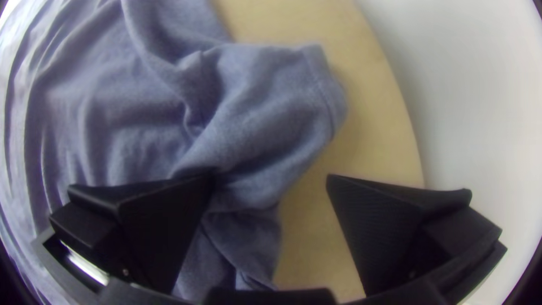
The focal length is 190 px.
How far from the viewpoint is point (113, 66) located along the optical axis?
3.42 inches

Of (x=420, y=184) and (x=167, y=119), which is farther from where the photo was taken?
(x=420, y=184)

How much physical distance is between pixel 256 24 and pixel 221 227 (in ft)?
0.430

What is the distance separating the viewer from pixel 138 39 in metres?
0.091

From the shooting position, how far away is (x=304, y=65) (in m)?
0.107

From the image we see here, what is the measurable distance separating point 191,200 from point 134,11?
127 mm

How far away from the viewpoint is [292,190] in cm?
11.5

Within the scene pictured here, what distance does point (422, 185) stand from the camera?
0.523 feet

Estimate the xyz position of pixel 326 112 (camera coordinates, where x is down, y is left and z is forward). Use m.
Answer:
(-0.010, -0.031, 0.105)

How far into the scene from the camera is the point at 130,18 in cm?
8.8

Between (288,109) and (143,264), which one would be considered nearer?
(143,264)

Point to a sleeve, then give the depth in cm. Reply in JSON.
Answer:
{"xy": [283, 96], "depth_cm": 10.1}

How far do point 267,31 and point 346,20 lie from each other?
7.7 cm

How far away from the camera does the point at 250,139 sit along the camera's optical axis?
0.301 feet

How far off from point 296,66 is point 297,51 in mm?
10

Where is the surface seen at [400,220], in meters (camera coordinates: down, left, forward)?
(0.030, -0.042, 0.048)

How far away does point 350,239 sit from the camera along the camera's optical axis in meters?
0.082
